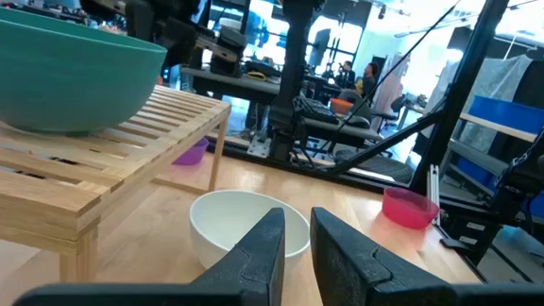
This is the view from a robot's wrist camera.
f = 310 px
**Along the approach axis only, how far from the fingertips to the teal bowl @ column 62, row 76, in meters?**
0.085 m

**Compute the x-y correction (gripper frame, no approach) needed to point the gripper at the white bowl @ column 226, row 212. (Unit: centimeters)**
7.2 cm left and 13.5 cm down

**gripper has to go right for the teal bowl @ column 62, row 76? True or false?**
False

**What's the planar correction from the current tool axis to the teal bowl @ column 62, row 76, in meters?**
0.130 m left and 0.048 m up

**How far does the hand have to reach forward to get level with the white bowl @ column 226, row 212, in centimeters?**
27.3 cm

